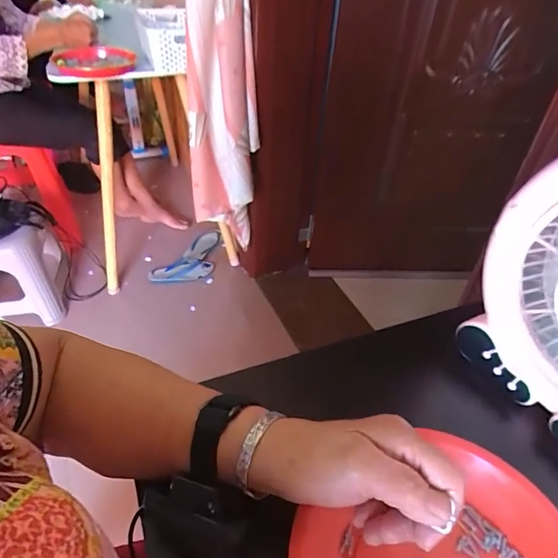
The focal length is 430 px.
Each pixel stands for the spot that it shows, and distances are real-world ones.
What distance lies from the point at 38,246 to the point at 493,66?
1439 mm

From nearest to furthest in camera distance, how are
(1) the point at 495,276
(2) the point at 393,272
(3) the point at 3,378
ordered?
(3) the point at 3,378, (1) the point at 495,276, (2) the point at 393,272

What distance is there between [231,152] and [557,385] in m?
1.028

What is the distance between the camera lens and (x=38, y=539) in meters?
0.206

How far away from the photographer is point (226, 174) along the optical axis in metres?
1.277

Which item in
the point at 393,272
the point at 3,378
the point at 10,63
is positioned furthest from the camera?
the point at 393,272

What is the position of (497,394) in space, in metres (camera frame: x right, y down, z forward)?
(0.211, 0.112, 0.414)

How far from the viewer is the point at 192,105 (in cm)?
117.7

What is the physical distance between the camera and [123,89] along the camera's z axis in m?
2.091

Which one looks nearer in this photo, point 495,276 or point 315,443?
point 315,443

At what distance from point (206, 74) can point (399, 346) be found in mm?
928

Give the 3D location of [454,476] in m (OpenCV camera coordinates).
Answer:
(0.099, 0.111, 0.241)

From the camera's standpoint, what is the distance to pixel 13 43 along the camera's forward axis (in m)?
1.112

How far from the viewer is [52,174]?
151.4 cm

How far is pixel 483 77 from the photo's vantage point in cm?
121.4

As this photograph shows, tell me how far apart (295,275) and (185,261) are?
0.433 meters

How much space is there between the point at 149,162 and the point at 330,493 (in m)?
2.291

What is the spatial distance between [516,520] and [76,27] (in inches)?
59.16

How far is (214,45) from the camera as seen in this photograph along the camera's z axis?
3.463 ft

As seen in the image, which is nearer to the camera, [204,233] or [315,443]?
[315,443]

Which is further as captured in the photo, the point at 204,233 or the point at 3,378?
the point at 204,233

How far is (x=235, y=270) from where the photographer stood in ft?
5.506

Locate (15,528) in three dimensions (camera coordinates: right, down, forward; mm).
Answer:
(-124, 117, 201)
